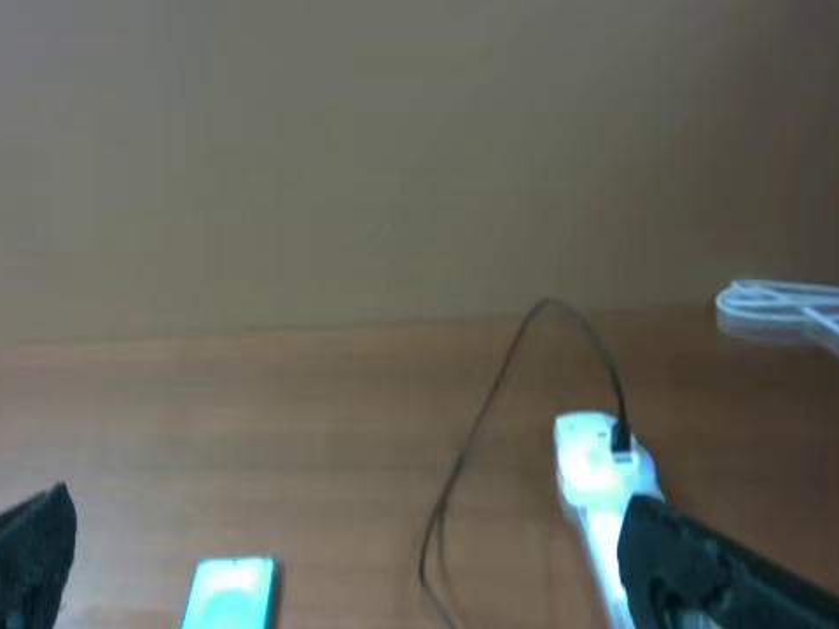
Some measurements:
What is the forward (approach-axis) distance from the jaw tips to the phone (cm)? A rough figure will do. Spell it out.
twenty-five centimetres
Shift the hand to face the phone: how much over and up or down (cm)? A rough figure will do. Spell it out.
left nine centimetres, down thirty-two centimetres
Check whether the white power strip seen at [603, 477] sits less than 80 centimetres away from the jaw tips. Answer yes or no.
yes
